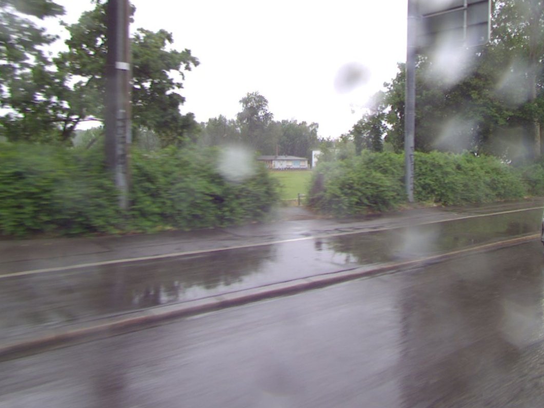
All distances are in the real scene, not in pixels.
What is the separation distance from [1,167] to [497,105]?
2187cm

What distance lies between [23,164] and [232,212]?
400 cm

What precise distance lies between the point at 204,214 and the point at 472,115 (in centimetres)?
1736

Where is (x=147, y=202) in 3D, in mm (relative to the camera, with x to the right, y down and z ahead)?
(-2324, -42, 9550)

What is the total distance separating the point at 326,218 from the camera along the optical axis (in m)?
12.1

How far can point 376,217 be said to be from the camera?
13440 mm

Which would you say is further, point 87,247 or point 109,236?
point 109,236

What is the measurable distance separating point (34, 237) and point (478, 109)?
2239 cm

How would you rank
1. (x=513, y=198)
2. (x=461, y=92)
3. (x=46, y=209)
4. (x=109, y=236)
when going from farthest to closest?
1. (x=461, y=92)
2. (x=513, y=198)
3. (x=109, y=236)
4. (x=46, y=209)

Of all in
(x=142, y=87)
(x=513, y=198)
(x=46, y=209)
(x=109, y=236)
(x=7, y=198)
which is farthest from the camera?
(x=513, y=198)

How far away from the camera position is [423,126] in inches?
979

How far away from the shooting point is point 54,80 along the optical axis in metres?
13.4

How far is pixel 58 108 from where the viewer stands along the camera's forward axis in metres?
15.4

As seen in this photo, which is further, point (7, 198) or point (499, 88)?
point (499, 88)

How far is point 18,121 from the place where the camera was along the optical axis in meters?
15.9

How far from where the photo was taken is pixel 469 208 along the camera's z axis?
1496cm

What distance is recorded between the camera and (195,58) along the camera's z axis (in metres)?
18.3

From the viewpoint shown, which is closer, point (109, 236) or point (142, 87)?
point (109, 236)

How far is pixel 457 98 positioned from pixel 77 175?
19673 millimetres

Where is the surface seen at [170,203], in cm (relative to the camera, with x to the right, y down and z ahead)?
(-194, -2, 983)

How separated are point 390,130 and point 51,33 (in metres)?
20.6

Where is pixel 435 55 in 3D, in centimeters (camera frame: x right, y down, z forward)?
(770, -671, 2361)

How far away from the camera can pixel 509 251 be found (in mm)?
8670
